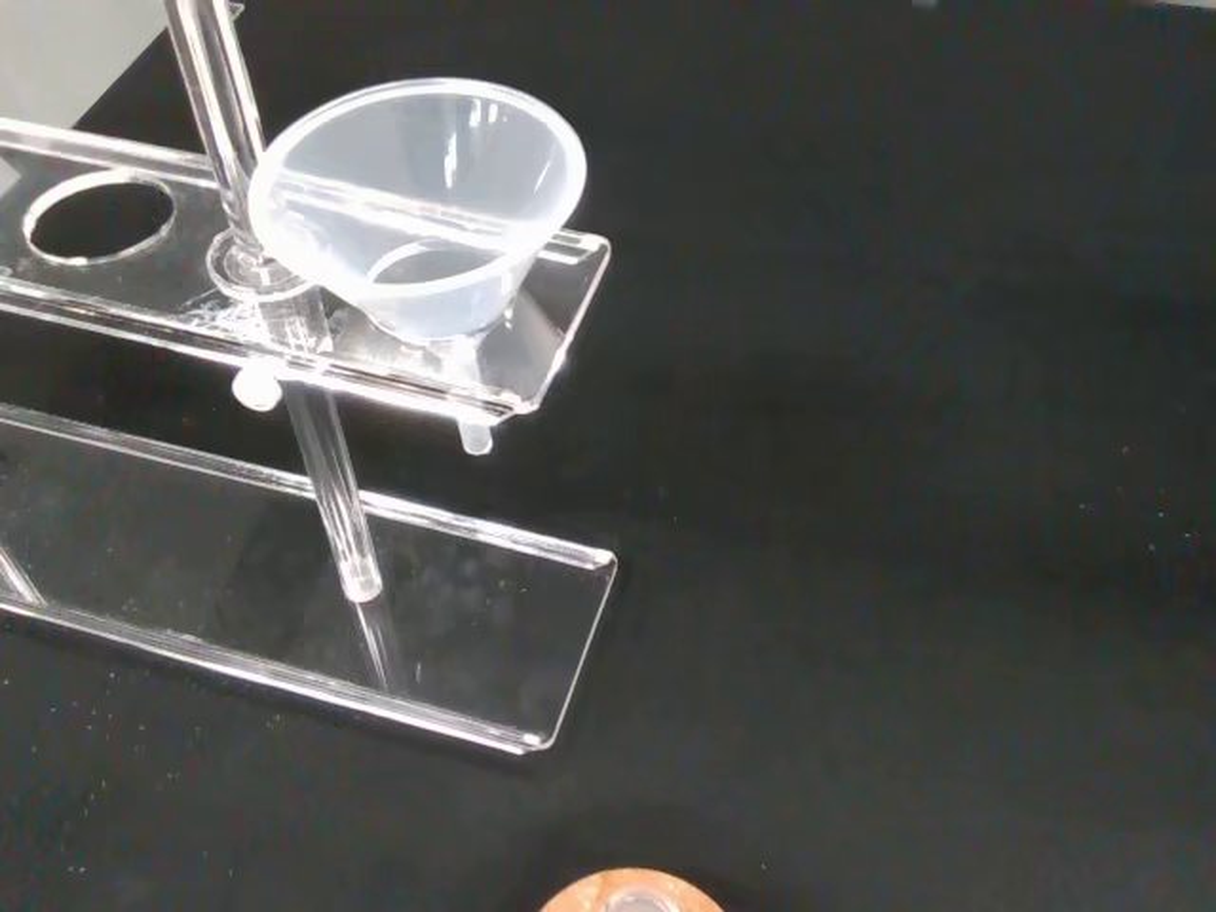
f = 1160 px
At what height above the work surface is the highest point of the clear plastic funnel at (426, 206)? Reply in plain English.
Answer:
The top of the clear plastic funnel at (426, 206) is 9.0 in above the work surface.
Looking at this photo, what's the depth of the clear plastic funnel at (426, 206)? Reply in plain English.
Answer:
The clear plastic funnel at (426, 206) lies at roughly 13.5 in from the camera.
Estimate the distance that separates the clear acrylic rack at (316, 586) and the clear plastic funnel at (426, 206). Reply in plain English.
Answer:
Measured point to point, the clear acrylic rack at (316, 586) and the clear plastic funnel at (426, 206) are 8.2 in apart.
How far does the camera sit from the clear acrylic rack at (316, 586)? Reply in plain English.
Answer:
Along the camera's viewing axis, the clear acrylic rack at (316, 586) is 19.4 in out.
